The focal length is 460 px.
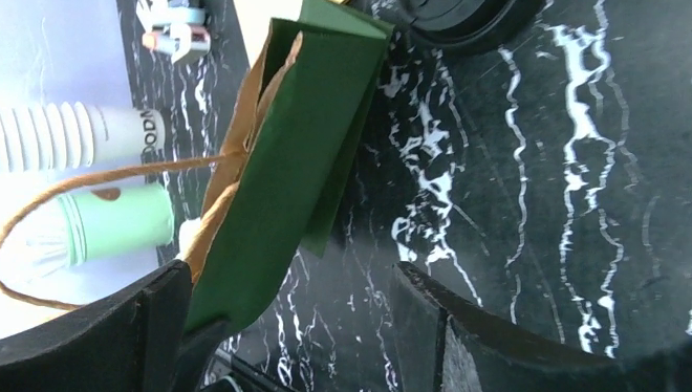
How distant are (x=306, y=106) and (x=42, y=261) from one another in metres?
0.551

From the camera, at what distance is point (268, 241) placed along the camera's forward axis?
0.861ft

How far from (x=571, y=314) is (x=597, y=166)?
3.49 inches

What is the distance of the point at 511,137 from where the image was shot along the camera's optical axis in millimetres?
288

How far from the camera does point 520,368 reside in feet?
0.202

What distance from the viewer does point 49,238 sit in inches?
22.95

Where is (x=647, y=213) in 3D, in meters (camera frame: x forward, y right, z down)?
(0.241, 0.152, 0.009)

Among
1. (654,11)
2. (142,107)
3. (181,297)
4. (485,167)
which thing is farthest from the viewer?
(142,107)

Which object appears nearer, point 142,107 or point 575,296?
point 575,296

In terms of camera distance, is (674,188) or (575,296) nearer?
(674,188)

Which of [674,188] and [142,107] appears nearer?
[674,188]

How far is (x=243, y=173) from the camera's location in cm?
20.7

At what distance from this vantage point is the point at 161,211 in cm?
69.3

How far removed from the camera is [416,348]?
11.3 centimetres

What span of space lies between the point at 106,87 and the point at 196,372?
25.83 inches

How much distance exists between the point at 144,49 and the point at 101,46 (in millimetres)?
132

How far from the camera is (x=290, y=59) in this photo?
7.61 inches

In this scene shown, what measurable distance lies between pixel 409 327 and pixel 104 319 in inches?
2.96

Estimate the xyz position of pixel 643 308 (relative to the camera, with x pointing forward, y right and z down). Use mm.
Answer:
(249, 156, 60)

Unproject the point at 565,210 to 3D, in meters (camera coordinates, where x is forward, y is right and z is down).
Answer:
(0.270, 0.125, 0.008)

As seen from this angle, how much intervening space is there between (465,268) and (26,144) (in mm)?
543

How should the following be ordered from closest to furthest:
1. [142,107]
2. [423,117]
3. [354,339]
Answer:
1. [423,117]
2. [354,339]
3. [142,107]

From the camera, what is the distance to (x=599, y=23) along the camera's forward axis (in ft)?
0.805
